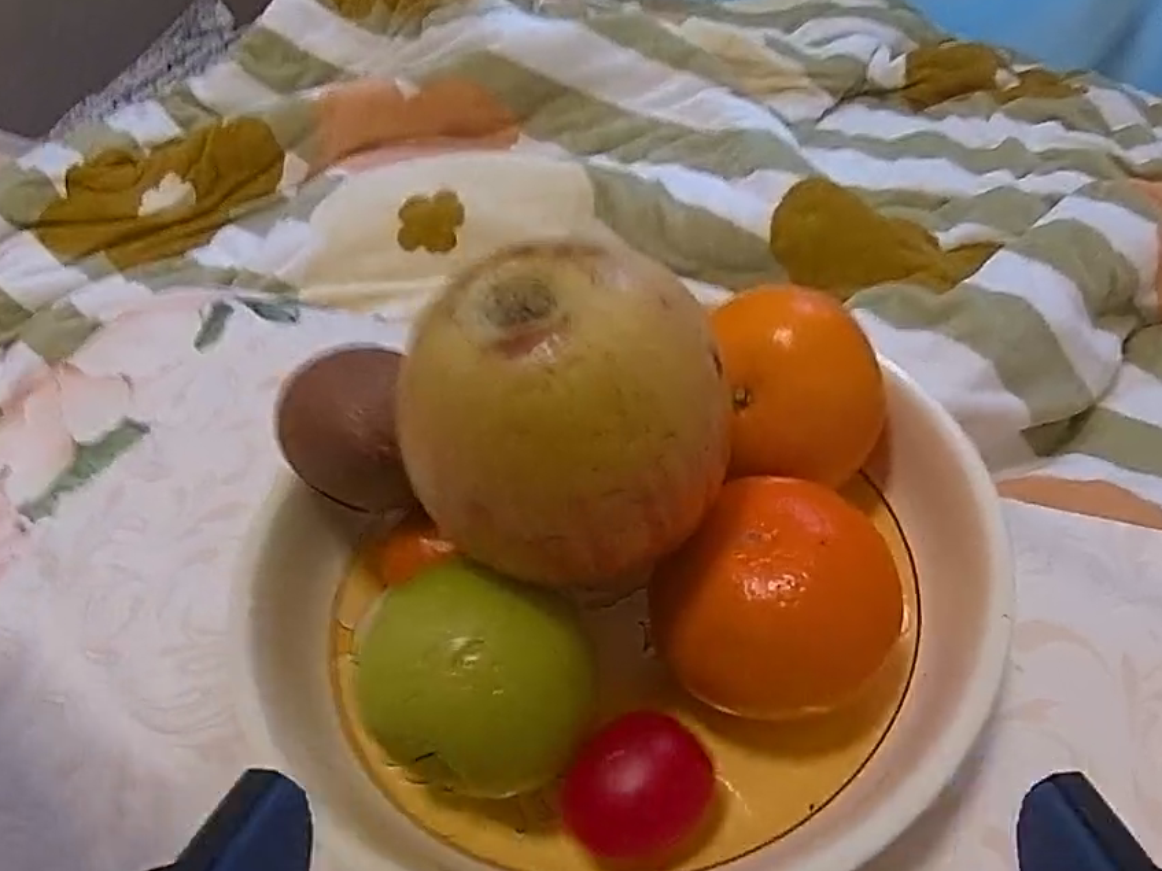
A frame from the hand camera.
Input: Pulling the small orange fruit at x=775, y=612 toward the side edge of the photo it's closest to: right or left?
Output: right
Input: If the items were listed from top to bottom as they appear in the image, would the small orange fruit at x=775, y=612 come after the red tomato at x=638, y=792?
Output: no
